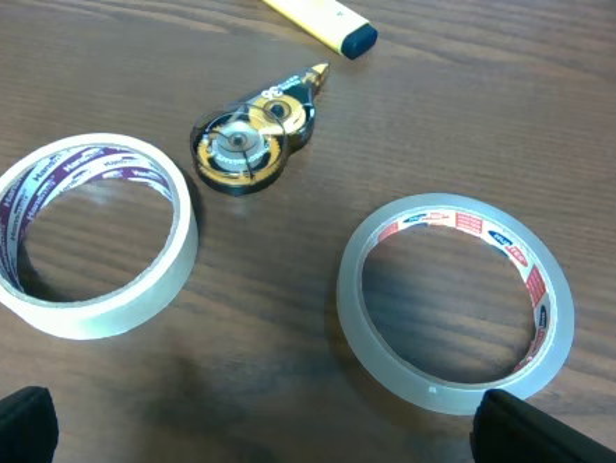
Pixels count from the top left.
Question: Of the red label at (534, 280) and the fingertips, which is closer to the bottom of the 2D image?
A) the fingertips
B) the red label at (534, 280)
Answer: A

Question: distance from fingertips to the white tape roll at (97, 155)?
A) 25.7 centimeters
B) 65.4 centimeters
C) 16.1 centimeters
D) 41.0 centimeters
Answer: C

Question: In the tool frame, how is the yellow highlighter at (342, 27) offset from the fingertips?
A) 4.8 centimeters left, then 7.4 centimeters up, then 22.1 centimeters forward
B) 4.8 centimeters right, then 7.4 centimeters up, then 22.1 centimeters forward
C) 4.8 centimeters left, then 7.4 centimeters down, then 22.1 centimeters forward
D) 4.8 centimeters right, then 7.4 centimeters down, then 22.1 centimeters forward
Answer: B

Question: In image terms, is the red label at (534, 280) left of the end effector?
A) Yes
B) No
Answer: B

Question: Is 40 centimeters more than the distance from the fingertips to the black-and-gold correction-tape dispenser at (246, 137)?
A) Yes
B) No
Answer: A

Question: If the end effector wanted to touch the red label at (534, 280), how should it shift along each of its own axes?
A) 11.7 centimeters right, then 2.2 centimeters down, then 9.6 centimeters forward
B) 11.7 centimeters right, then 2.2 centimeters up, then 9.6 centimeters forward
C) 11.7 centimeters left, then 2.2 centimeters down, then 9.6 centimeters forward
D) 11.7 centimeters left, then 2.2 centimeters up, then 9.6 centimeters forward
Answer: A

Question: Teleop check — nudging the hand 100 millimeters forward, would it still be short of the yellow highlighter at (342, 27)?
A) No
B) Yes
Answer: B

